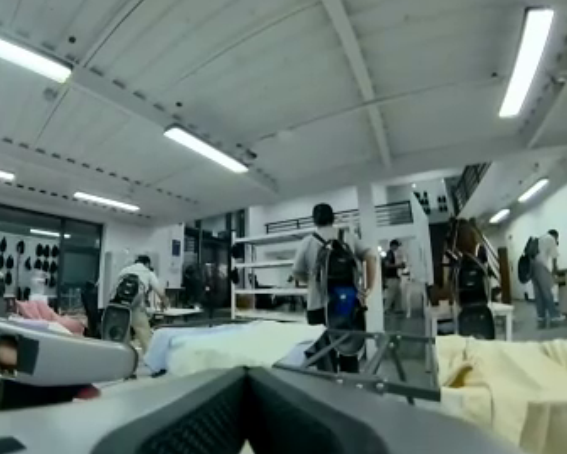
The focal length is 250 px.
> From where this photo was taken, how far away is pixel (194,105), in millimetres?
About 2385 millimetres.
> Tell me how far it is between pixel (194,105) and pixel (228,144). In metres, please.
About 0.839 metres.
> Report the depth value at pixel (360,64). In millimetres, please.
About 1782 millimetres.
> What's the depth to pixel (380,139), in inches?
About 113.4 inches.
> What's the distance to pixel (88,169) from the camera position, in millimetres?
About 3279 millimetres.
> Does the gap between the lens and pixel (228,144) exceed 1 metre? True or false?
True.
